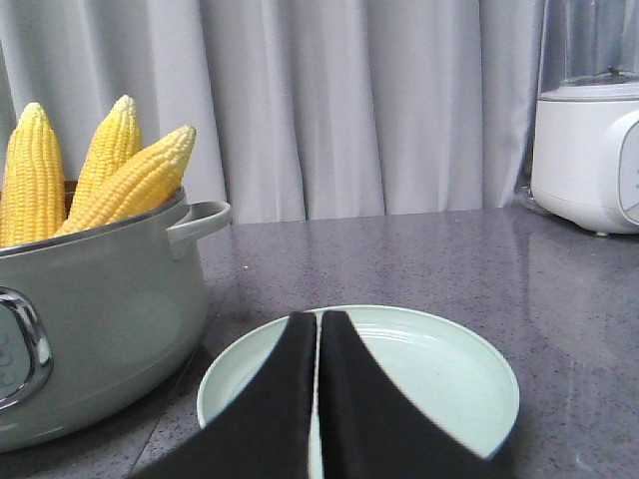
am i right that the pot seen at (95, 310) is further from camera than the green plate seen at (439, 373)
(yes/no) no
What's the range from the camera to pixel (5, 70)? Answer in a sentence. Pixel (5, 70) lies at roughly 78.0 cm from the camera.
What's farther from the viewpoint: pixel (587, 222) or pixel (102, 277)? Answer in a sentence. Of pixel (587, 222) and pixel (102, 277), the one sitting further away is pixel (587, 222).
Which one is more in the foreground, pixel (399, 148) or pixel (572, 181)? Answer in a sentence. Comparing pixel (399, 148) and pixel (572, 181), the smaller distance from the camera belongs to pixel (572, 181).
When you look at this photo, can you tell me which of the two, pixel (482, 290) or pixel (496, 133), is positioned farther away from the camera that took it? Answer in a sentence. Between pixel (482, 290) and pixel (496, 133), the one lying at greater depth is pixel (496, 133).
